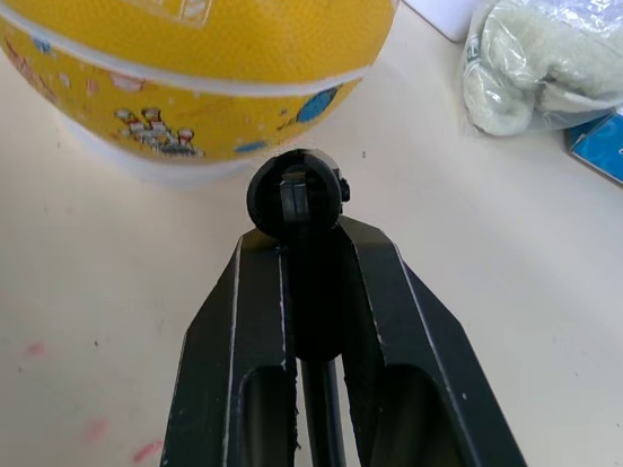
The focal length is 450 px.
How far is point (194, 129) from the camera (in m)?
0.143
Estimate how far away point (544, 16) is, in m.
0.284
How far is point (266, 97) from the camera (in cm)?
13.3
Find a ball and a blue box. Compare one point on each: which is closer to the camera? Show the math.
Ball: at (192, 50), depth ≈ 11.4 cm
Blue box: at (594, 141), depth ≈ 32.1 cm
Depths: 11.4 < 32.1
Answer: ball
